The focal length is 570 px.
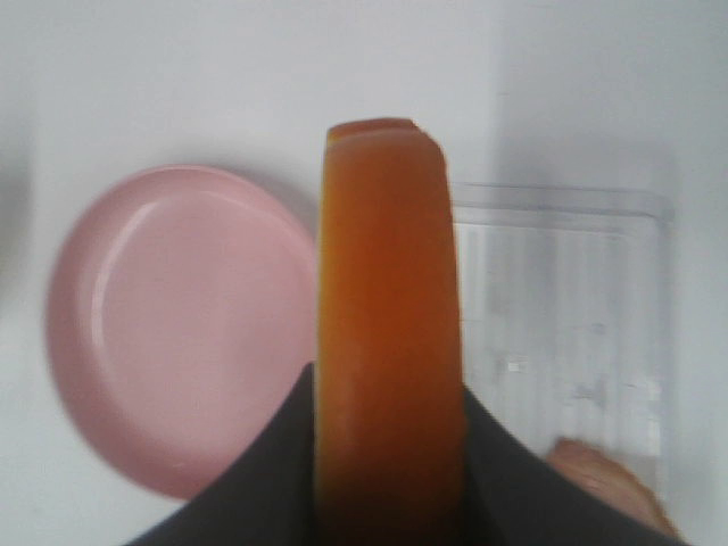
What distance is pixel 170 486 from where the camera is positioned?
360 millimetres

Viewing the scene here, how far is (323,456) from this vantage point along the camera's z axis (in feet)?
0.241

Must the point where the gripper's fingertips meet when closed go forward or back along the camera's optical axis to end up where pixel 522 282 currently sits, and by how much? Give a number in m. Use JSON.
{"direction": "forward", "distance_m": 0.207}

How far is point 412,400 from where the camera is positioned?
0.072 meters

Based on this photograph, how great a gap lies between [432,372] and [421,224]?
0.065 ft

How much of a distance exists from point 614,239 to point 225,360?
0.245 metres

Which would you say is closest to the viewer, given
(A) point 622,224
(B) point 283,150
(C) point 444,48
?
(A) point 622,224

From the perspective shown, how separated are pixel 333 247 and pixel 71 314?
1.216 ft

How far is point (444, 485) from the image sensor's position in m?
0.073

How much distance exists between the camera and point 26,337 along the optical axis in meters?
0.415

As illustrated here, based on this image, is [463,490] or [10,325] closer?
[463,490]

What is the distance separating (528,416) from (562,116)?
0.561ft

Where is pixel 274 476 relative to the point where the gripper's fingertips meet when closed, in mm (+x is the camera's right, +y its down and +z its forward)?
(-12, -1, -44)

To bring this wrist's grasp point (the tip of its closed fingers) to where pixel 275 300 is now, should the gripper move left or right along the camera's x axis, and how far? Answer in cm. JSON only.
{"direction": "left", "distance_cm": 5.5}

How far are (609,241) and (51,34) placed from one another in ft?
1.315

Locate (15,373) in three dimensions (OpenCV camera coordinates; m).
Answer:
(-0.253, 0.087, 0.416)

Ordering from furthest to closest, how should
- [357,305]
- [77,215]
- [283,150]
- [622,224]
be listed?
[77,215]
[283,150]
[622,224]
[357,305]

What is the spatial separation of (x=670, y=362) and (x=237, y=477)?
11.53 inches

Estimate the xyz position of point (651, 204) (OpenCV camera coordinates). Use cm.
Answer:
(15.5, -2.7, 31.0)

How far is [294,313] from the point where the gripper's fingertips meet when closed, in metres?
0.231

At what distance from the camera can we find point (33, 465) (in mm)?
411

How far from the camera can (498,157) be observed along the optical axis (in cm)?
32.9

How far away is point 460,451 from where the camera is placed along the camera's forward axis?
0.266ft

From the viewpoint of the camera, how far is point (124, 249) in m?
0.386

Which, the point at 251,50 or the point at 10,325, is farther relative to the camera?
the point at 10,325

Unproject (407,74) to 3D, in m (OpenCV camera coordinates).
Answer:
(0.026, -0.109, 0.347)

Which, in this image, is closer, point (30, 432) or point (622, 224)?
point (622, 224)
